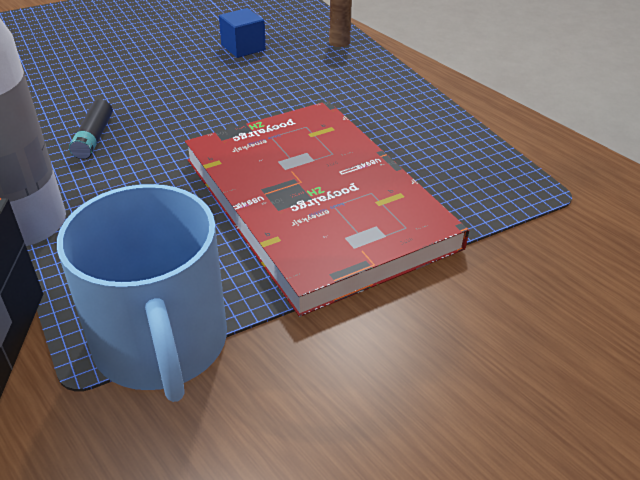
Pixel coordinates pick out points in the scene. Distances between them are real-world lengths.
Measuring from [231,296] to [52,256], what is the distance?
13.2cm

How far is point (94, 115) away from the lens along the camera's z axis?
0.578 metres

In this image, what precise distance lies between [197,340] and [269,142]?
0.215 metres

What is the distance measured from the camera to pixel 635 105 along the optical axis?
2.368m

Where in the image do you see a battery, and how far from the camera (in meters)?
[91, 129], 0.564 meters

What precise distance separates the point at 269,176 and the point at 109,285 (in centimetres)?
20.3

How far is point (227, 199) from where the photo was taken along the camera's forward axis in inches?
19.49

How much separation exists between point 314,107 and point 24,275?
281 mm

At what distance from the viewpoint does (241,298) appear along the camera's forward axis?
1.469 ft

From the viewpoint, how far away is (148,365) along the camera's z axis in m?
0.379

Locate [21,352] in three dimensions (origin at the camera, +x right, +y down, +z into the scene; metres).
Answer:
(-0.181, 0.068, 0.416)

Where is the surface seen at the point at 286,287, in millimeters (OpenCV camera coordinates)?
(-22, 31, 445)

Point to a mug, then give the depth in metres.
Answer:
(140, 251), 0.427 metres

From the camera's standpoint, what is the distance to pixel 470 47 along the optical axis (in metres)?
2.678

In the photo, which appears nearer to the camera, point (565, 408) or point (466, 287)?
point (565, 408)

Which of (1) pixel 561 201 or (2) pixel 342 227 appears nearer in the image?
(2) pixel 342 227

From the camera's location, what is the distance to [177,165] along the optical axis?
0.557m

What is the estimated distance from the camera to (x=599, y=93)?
2.426m

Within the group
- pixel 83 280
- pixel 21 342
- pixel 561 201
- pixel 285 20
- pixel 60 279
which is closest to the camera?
pixel 83 280
